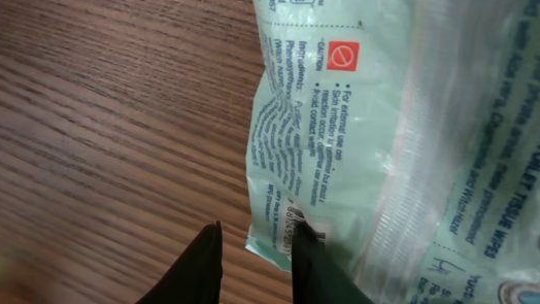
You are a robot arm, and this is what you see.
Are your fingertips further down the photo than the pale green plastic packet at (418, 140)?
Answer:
yes
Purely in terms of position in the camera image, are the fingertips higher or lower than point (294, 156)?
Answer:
lower
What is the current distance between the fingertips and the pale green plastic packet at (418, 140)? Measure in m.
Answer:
0.051
